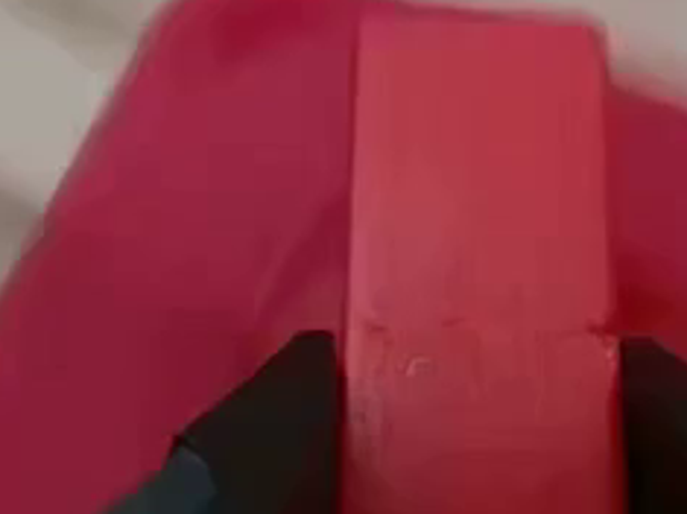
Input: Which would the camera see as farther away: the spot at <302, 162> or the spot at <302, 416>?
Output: Farther: the spot at <302, 162>
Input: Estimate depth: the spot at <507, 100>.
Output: Depth: 101 millimeters.
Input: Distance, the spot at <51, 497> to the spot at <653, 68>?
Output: That's roughly 146 millimeters.
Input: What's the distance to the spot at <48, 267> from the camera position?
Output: The depth is 200 millimeters.
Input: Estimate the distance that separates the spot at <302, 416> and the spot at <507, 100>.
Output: Close to 42 millimeters.
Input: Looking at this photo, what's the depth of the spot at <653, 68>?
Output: I'd estimate 191 millimeters.
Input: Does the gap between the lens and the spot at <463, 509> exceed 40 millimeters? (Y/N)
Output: Y
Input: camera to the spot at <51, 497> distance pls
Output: Approximately 184 millimeters.
